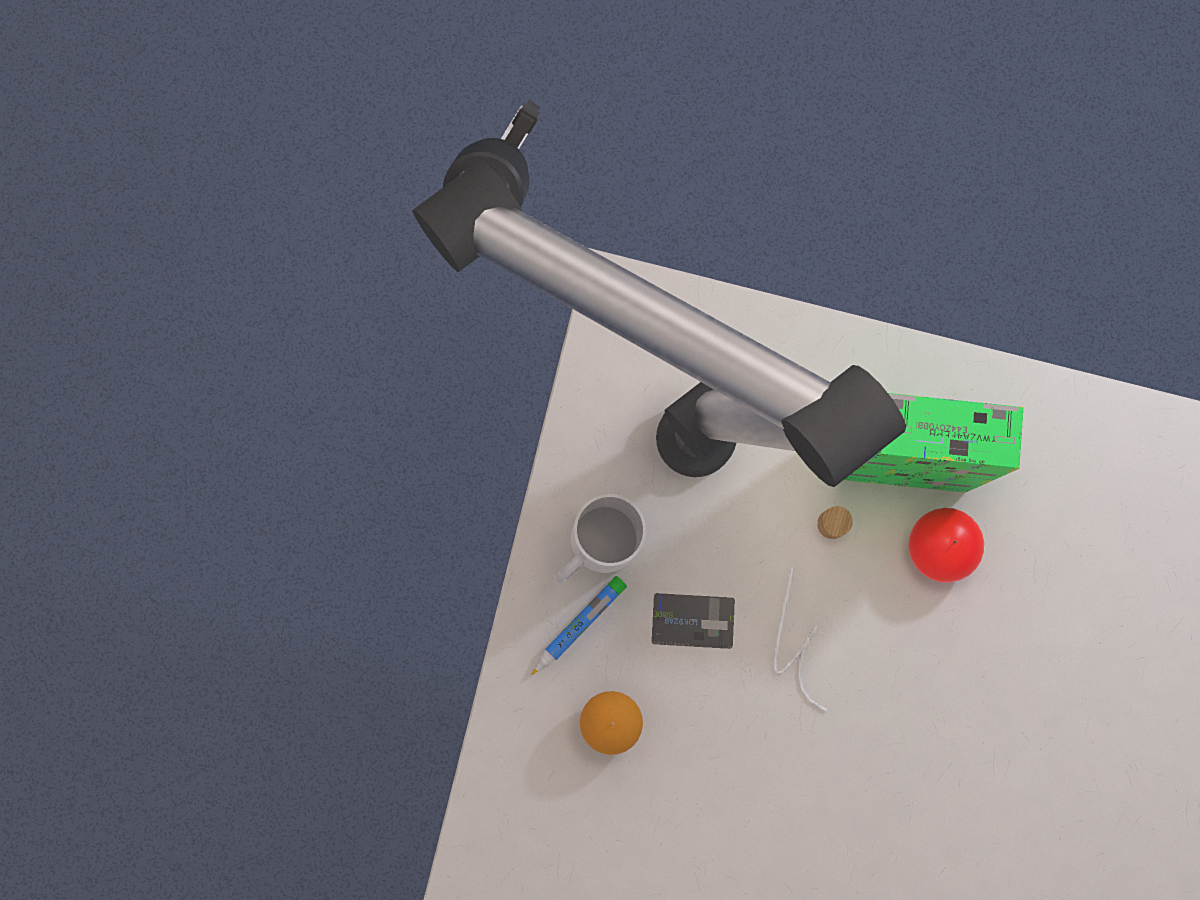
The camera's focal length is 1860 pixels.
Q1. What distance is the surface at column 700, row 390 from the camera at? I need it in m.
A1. 1.80

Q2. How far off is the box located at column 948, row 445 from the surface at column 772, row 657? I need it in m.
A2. 0.32

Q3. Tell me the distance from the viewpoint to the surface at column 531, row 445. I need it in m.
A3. 2.89

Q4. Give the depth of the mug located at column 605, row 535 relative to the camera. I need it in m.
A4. 1.97

